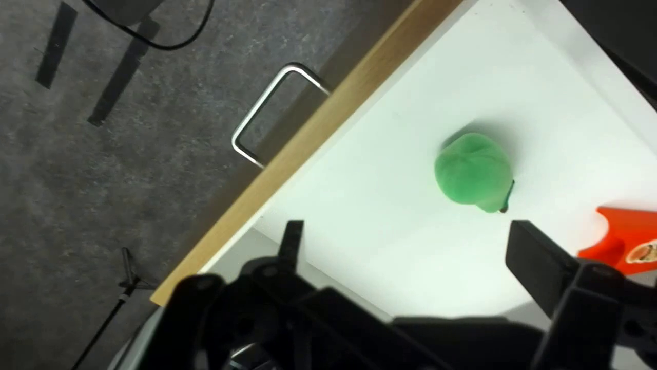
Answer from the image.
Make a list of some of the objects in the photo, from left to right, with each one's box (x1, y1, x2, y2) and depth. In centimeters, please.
black tripod stand: [71, 247, 156, 370], 176.2 cm
white wooden drawer: [192, 0, 657, 317], 35.2 cm
green toy pear: [434, 133, 514, 213], 32.9 cm
orange plastic package: [578, 207, 657, 275], 39.8 cm

